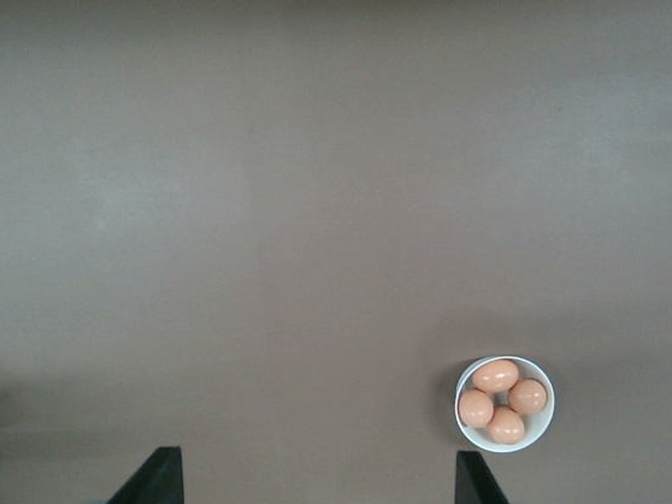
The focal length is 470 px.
In the left-right direction, the egg at (493, 378) is displaced from the claw by one hundred seventy-five millimetres to the right.
